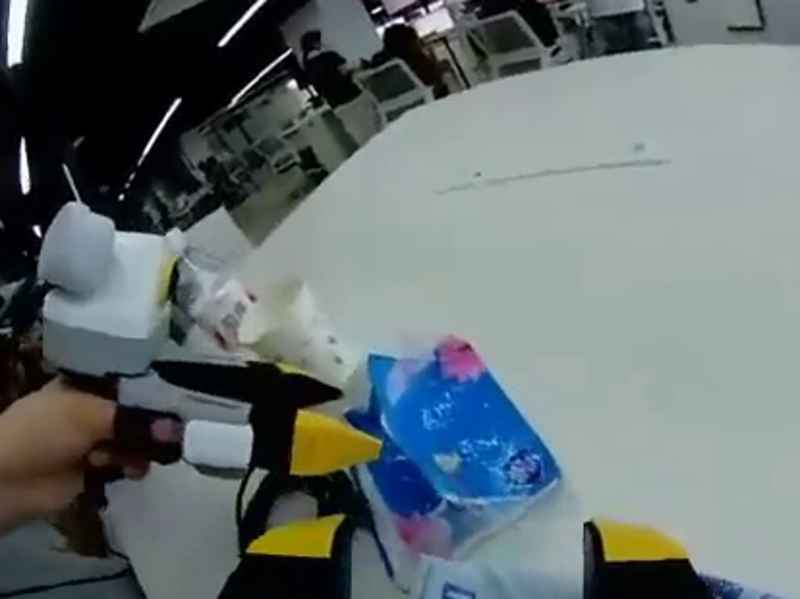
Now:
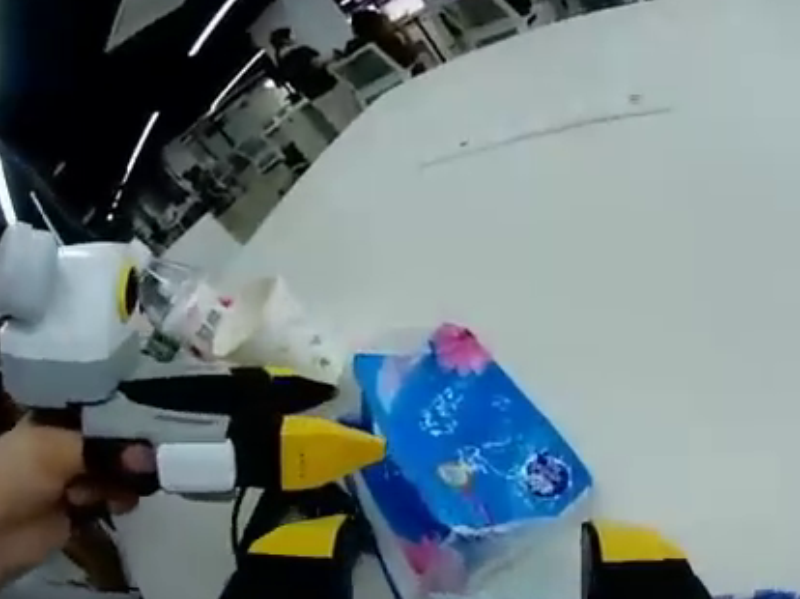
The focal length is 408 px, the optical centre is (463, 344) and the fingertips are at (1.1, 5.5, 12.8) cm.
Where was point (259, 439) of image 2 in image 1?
[275, 427]
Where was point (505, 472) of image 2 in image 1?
[490, 463]
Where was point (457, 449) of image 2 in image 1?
[450, 442]
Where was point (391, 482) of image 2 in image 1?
[391, 466]
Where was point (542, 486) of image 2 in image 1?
[519, 476]
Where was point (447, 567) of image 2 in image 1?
[436, 536]
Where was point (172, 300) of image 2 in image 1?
[201, 288]
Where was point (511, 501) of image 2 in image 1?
[493, 487]
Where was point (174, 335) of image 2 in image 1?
[200, 320]
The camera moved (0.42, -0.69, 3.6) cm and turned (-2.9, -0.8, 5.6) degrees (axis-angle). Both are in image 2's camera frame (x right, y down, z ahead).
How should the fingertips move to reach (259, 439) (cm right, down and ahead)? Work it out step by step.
In image 1: (275, 427)
Lens distortion: too large to triangulate
Depth by eye ≈ 14.3 cm
Right of the camera ≈ -8.0 cm
Down from the camera ≈ 3.7 cm
Offset = (right, down, depth) - fingertips = (-8.0, 3.7, 14.3) - (1.1, 5.5, 12.8) = (-9.1, -1.8, 1.5) cm
Would the fingertips close on that exact spot? no
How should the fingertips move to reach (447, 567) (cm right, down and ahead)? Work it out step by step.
In image 1: (436, 536)
Lens distortion: too large to triangulate
Depth by eye ≈ 14.6 cm
Right of the camera ≈ -0.6 cm
Down from the camera ≈ 8.9 cm
Offset = (right, down, depth) - fingertips = (-0.6, 8.9, 14.6) - (1.1, 5.5, 12.8) = (-1.7, 3.4, 1.8) cm
Would the fingertips close on that exact spot? no
